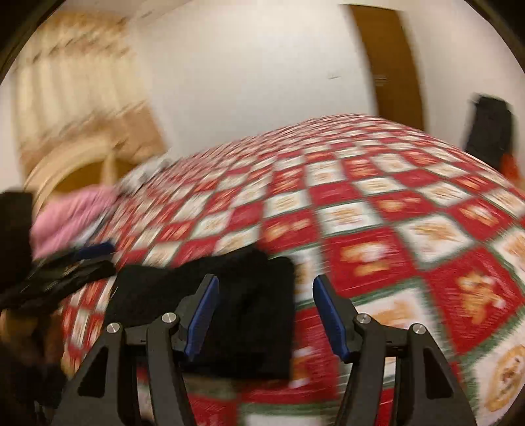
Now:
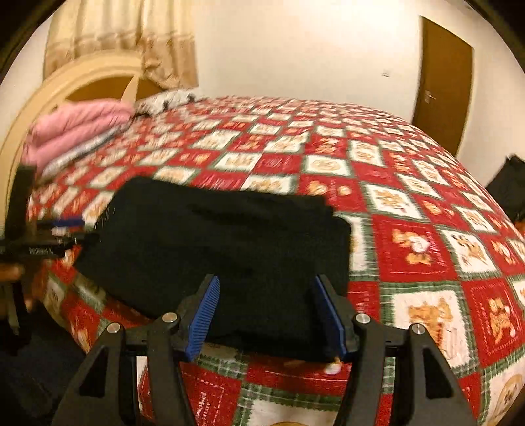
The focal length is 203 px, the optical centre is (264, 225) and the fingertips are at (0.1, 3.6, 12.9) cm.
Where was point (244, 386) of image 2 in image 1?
[236, 405]
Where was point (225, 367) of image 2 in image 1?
[217, 392]
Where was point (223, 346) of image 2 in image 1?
[212, 375]
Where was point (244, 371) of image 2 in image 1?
[234, 393]
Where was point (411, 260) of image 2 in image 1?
[364, 271]
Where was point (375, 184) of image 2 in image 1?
[332, 204]
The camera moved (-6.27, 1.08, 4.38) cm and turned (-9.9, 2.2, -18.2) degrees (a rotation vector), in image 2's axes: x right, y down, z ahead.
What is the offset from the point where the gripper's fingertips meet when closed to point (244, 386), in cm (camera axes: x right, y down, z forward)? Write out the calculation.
Match in image 1: (236, 405)
Lens distortion: too large to triangulate
Estimated depth ~ 11.1 cm
Right of the camera ~ -1.4 cm
Down from the camera ~ 11.6 cm
From the fingertips = (right, down, depth) - fingertips = (-1.4, 11.6, 11.1) - (0.1, 3.6, 12.9) = (-1.5, 8.0, -1.8) cm
Between the fingers? no
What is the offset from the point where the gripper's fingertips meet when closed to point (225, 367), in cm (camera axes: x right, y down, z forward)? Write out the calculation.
Match in image 1: (217, 392)
Lens distortion: too large to triangulate
Estimated depth ~ 12.3 cm
Right of the camera ~ -2.9 cm
Down from the camera ~ 10.7 cm
From the fingertips = (right, down, depth) - fingertips = (-2.9, 10.7, 12.3) - (0.1, 3.6, 12.9) = (-3.0, 7.1, -0.6) cm
Between the fingers? no
